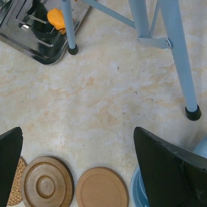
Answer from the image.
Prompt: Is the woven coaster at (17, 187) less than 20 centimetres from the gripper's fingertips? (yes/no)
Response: no

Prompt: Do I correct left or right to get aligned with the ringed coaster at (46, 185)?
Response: left

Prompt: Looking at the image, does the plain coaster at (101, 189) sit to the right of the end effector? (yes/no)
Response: yes

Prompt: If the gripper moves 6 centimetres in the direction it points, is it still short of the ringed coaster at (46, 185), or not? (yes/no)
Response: no

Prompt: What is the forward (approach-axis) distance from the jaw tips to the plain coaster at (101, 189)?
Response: 1.1 centimetres

